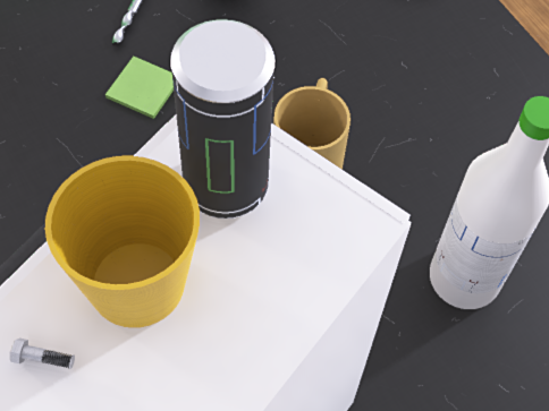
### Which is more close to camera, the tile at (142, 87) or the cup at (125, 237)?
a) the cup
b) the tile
a) the cup

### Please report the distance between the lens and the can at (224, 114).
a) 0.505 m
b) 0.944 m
a) 0.505 m

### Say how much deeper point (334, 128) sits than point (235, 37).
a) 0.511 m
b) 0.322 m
a) 0.511 m

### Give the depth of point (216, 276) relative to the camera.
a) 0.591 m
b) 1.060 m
a) 0.591 m

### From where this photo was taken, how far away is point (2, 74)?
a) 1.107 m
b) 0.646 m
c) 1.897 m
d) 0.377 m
a) 1.107 m

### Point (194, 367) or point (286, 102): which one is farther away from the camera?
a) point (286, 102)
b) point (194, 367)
a) point (286, 102)

